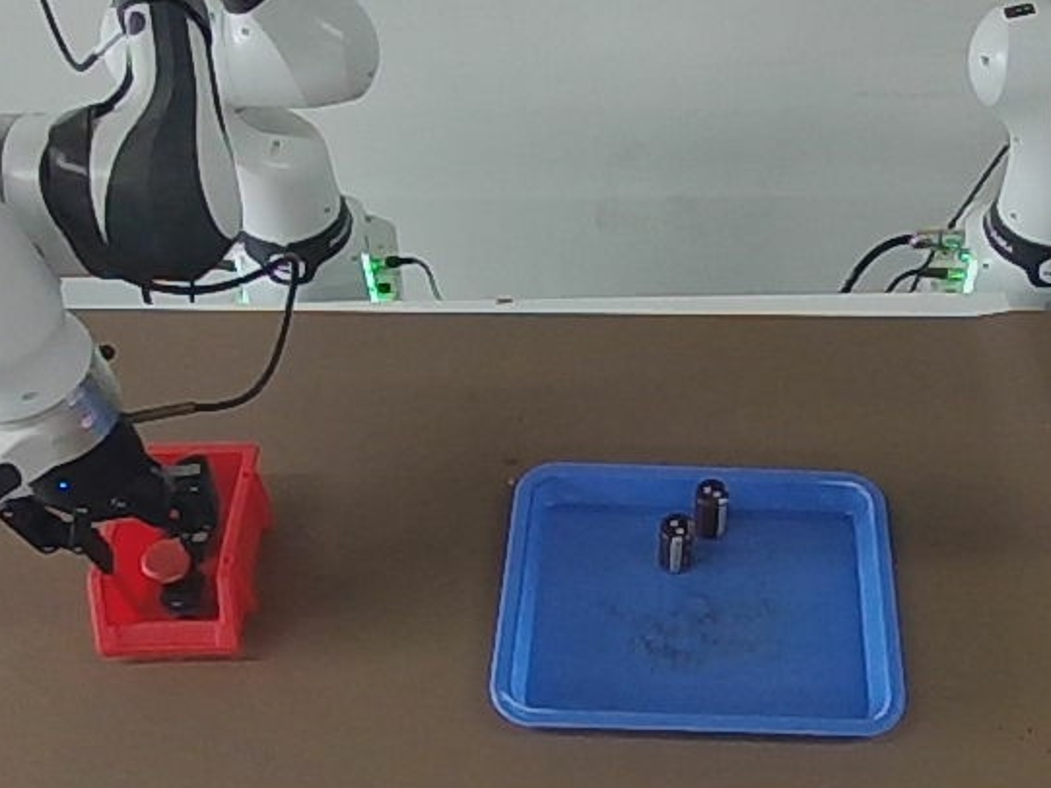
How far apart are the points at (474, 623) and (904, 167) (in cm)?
119.8
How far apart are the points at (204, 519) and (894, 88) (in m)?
1.30
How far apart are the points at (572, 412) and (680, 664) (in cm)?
30.2
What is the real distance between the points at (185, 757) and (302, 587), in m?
0.17
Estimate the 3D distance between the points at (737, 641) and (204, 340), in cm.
63.3
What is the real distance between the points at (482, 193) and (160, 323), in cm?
77.2
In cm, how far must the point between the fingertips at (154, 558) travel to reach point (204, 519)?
8.3
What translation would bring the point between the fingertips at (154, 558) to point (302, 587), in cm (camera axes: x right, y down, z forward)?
6.9, 2.7, 13.8
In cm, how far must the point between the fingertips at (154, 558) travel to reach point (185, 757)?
16.4
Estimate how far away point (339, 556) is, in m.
1.06
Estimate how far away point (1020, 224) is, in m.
1.29
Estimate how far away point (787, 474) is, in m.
1.09
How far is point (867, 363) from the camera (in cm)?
121.0
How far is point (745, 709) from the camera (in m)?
0.96
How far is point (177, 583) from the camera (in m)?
0.99
